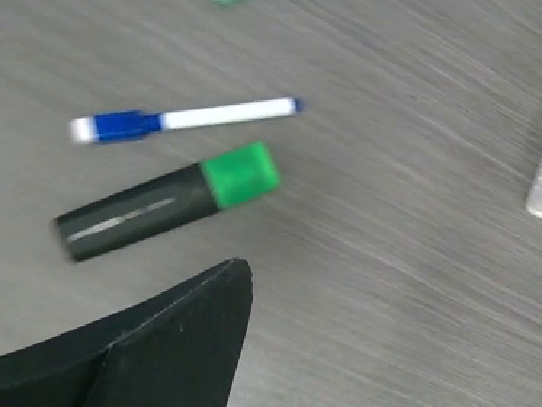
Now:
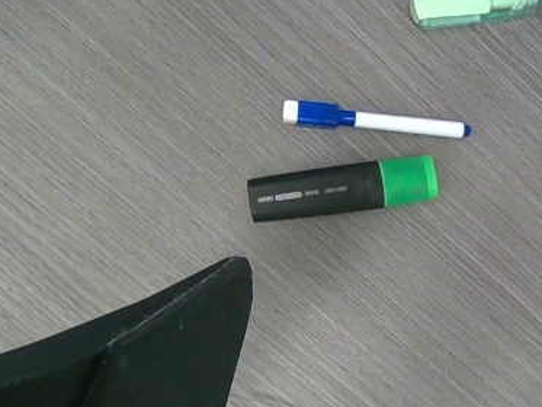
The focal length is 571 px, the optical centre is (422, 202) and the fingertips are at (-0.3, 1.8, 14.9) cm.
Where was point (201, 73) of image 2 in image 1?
out of view
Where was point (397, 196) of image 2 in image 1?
[234, 195]
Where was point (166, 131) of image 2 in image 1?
out of view
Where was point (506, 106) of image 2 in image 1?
[336, 69]
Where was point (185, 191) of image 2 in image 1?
out of view
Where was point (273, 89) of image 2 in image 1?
[62, 109]
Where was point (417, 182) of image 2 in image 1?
[253, 174]
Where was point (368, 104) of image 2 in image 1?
[179, 101]
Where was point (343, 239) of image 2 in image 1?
[186, 253]
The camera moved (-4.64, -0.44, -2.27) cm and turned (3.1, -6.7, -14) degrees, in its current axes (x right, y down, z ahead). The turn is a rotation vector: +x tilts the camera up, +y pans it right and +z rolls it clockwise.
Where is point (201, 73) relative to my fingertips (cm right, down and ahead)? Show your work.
In image 1: out of view, so can't triangulate
Depth by eye ~ 31.5 cm
Right of the camera = (x - centre x) * depth / focal length = (201 - 422) * 31.5 / 571 = -12.2 cm
Down from the camera = (y - centre y) * depth / focal length = (73 - 202) * 31.5 / 571 = -7.1 cm
Offset = (right, down, depth) - fingertips = (-12.2, -7.1, 31.5) - (-0.3, 1.8, 14.9) = (-11.9, -8.9, 16.6) cm
If I closed now, would that point be between the fingertips? no
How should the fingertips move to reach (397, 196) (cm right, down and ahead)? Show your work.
In image 1: (234, 195)
Lens distortion: small
Corrected for the turn = (234, 195) rotated by (-3.1, 6.7, 14) degrees = (308, 189)
Parallax in x = 308 - 397 = -89 px
Pixels from centre = 308 - 422 = -114 px
Depth = (focal length * move right - pixels from centre * move ahead) / parallax = (571 * (-4.64) - (-114) * (-2.27)) / (-89) = (-2649.44 - 258.78) / (-89) = -2908.22 / (-89) = 32.7 cm
Right of the camera = (x - centre x) * depth / focal length = (397 - 422) * 32.7 / 571 = -1.4 cm
Down from the camera = (y - centre y) * depth / focal length = (196 - 202) * 32.7 / 571 = -0.3 cm
Offset = (right, down, depth) - fingertips = (-1.4, -0.3, 32.7) - (-0.3, 1.8, 14.9) = (-1.1, -2.1, 17.8) cm
If I closed now, would that point be between the fingertips? no
